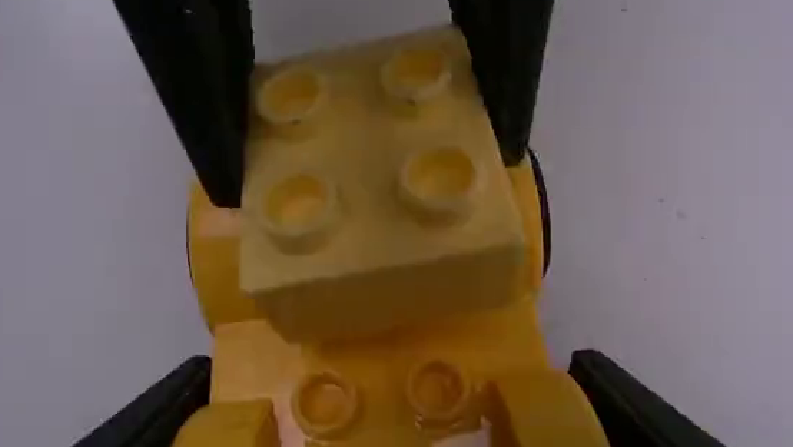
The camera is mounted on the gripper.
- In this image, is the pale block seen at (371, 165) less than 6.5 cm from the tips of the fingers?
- Yes.
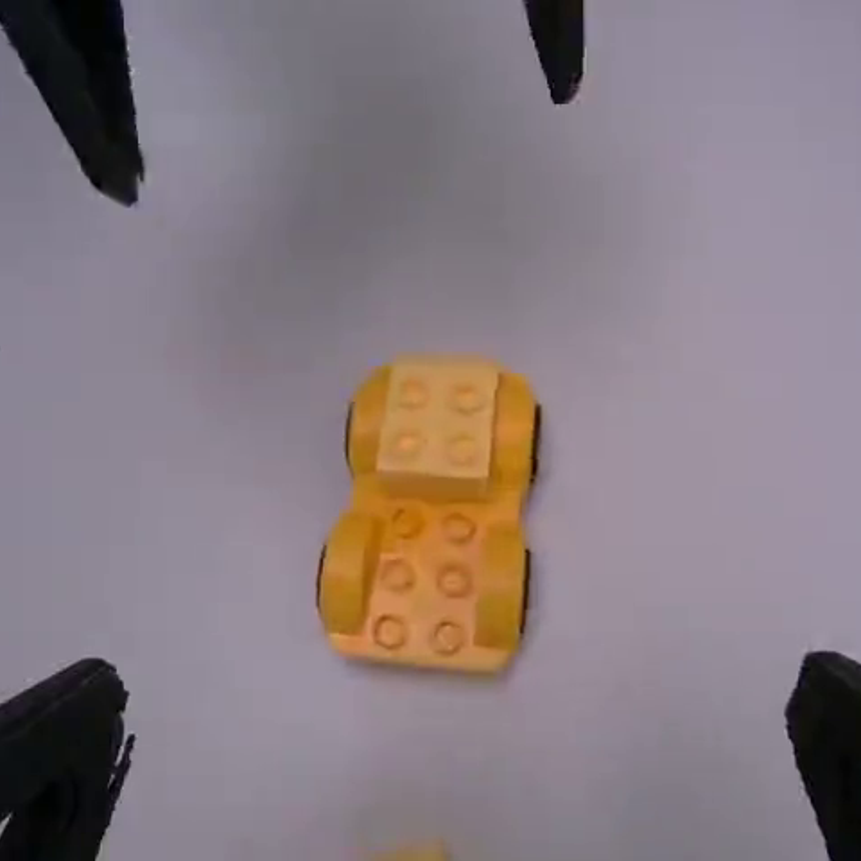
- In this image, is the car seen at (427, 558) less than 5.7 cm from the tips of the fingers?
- No.
